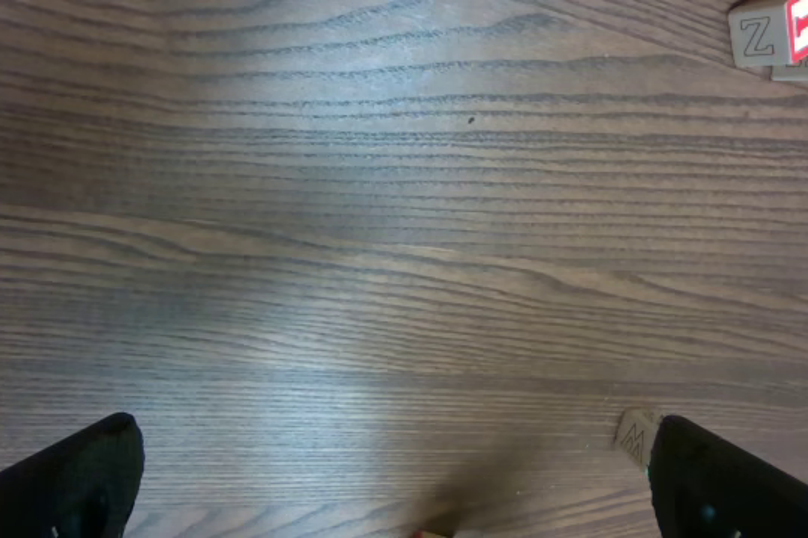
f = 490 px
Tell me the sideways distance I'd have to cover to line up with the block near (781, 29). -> Looks like 18.7 cm right.
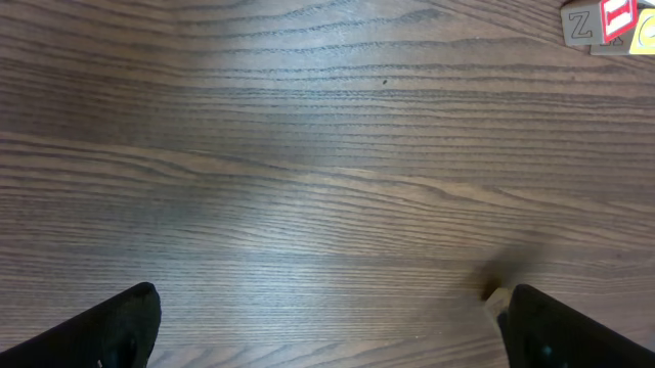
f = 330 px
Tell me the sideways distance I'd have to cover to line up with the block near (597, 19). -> Looks like 18.7 cm right.
